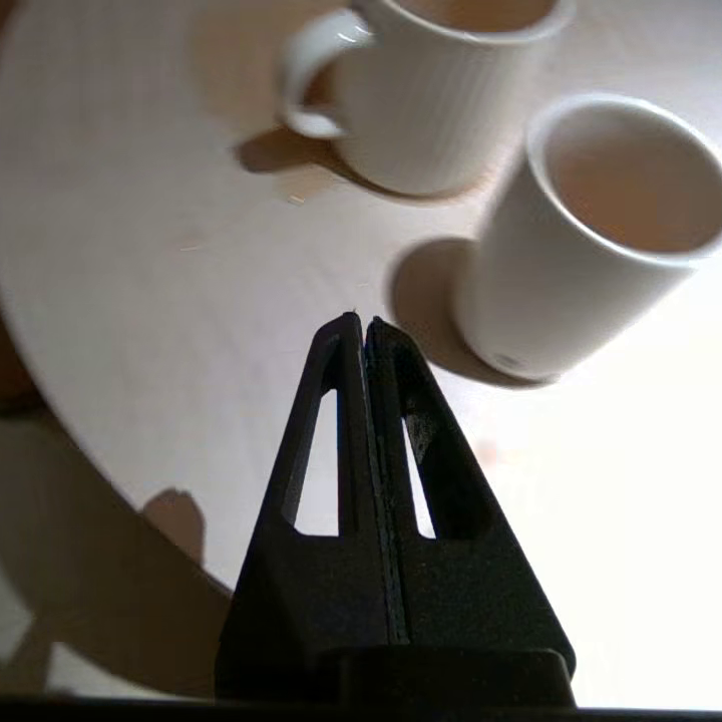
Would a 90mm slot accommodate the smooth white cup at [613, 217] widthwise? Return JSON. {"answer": true}
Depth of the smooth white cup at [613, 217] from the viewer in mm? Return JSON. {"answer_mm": 272}
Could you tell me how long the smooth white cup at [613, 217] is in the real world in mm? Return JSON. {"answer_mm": 116}
